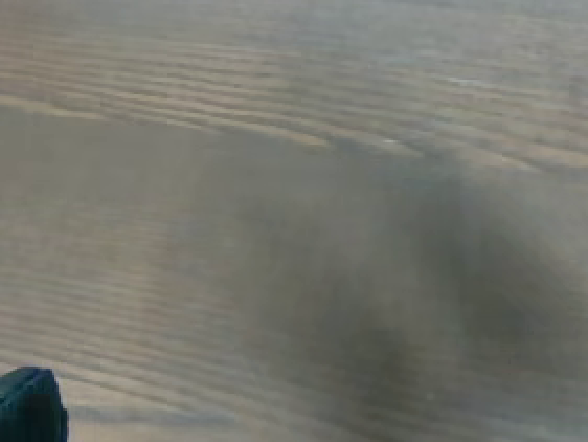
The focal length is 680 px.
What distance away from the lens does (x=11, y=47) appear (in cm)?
54.1

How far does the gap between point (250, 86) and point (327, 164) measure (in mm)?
91

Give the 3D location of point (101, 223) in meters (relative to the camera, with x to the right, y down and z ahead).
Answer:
(-0.119, 0.000, 0.444)

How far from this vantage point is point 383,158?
44.1 centimetres

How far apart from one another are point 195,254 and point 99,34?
0.720 feet

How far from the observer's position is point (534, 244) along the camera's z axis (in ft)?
1.292

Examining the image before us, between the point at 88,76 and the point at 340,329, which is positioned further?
the point at 88,76

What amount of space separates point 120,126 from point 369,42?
187 mm

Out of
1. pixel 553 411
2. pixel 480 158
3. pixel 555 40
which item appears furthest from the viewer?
pixel 555 40

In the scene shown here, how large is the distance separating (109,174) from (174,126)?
0.054 m

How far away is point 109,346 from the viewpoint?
40.1cm

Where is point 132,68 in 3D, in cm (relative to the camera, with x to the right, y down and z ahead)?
(-11.7, -11.4, 51.3)

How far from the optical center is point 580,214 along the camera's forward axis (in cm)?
39.9

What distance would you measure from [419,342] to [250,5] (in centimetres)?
30.3

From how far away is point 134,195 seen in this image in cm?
45.2

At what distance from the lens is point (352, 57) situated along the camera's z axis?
0.490 metres

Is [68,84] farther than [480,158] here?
Yes

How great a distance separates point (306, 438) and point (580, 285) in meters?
0.174

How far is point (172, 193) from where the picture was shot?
44.9 cm

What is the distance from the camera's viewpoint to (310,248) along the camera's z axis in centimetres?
41.5

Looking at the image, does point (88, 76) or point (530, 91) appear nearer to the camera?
point (530, 91)

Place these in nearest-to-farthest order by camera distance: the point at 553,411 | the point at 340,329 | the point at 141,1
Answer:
1. the point at 553,411
2. the point at 340,329
3. the point at 141,1

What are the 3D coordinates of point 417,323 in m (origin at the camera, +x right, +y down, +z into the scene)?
(0.070, 0.057, 0.381)
